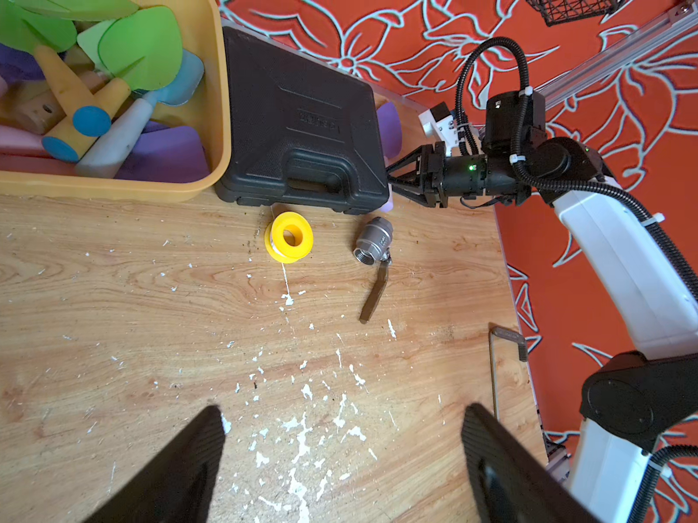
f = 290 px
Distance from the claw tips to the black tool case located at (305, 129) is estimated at 33.4 centimeters.
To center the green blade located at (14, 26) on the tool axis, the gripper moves 29.2 centimeters left and 13.9 centimeters up.
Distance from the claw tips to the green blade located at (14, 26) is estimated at 41.4 centimeters.
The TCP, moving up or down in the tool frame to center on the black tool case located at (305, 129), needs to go 5.2 centimeters up.
